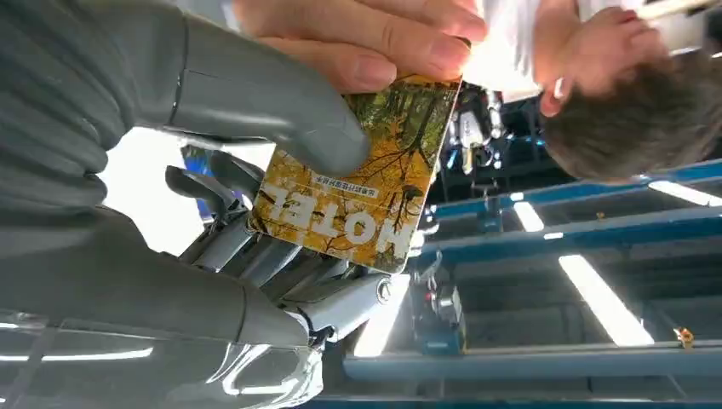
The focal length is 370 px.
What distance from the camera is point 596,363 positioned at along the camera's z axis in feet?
6.13

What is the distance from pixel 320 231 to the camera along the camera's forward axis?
0.13 metres
